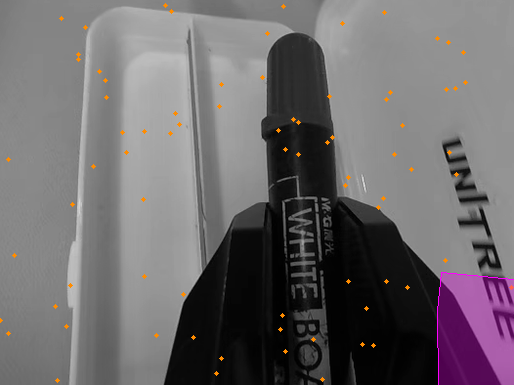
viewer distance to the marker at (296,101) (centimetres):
9.6
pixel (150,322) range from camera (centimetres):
12.7
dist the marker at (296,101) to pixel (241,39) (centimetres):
8.0
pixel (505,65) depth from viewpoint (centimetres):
9.2
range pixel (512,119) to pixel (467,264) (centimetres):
3.9
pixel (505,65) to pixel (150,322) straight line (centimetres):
12.6
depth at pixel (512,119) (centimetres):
9.0
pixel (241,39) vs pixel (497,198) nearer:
pixel (497,198)
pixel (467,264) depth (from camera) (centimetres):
10.1
